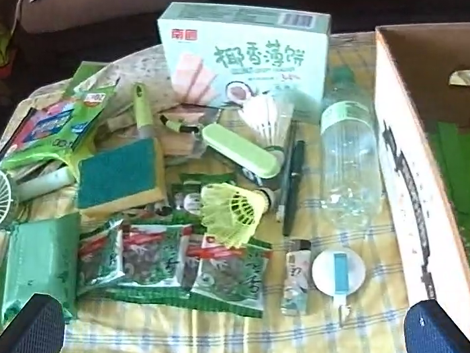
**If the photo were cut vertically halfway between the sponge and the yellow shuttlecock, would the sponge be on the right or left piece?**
left

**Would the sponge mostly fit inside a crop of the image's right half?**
no

